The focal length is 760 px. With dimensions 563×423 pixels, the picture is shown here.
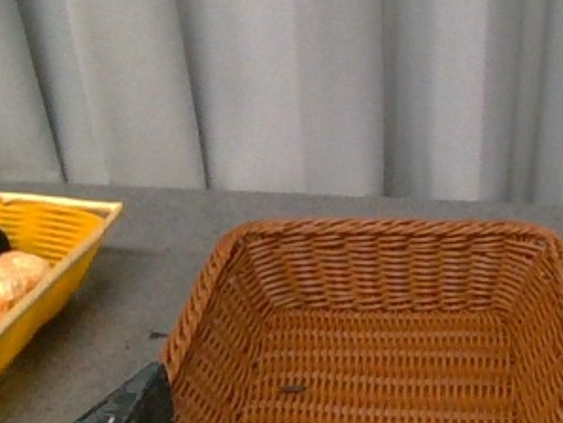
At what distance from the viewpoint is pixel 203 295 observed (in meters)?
0.484

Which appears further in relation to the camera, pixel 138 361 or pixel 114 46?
pixel 114 46

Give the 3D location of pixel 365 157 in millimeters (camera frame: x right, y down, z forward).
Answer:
(79, -50, 702)

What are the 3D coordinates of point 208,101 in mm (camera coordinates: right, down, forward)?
(-65, -103, 721)

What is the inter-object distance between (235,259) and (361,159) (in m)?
0.222

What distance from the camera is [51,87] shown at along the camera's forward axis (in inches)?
29.32

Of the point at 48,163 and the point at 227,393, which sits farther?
the point at 48,163

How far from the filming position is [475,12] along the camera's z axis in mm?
609

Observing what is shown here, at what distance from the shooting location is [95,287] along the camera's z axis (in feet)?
2.040

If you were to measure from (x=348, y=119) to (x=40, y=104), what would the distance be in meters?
0.293

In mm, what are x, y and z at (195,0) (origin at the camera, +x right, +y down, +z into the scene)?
(-73, -184, 677)

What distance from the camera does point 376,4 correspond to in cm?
63.3

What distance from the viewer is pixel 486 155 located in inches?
26.59

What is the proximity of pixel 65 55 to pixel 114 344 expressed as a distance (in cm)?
29.3

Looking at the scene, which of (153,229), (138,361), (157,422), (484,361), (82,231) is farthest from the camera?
(153,229)

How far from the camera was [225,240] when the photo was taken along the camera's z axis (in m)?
0.537

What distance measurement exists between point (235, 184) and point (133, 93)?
0.422ft

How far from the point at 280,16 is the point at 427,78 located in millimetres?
140

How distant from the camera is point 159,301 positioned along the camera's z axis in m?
0.597

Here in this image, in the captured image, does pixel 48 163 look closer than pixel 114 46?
No

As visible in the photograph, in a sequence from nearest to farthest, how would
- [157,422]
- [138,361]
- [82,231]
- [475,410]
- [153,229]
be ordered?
[157,422], [475,410], [138,361], [82,231], [153,229]

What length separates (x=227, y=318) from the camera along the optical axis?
0.496m

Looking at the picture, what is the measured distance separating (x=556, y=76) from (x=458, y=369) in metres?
0.315
